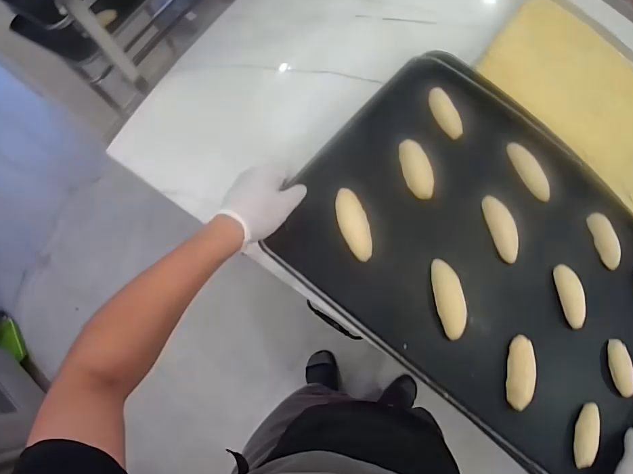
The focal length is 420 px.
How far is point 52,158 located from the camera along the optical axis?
140.6 centimetres

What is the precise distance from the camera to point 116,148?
73.5 cm

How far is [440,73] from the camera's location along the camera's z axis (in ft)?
1.905

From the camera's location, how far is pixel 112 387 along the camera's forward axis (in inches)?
13.48

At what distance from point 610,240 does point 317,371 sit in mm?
1066

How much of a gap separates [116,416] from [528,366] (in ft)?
1.499

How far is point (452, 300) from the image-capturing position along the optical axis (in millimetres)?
474

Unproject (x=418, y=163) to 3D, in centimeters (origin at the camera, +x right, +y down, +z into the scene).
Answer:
(13.6, -9.8, 53.4)

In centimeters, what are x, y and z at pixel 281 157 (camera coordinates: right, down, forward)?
(-6.0, -14.0, 71.6)

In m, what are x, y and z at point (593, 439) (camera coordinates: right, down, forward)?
(0.364, 0.249, 0.398)

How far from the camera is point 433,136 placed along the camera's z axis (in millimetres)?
554

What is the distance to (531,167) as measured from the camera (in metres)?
0.535

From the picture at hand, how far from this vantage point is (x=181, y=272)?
40.7 cm

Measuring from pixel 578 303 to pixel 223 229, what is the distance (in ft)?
1.511

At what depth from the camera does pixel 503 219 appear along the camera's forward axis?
1.675ft
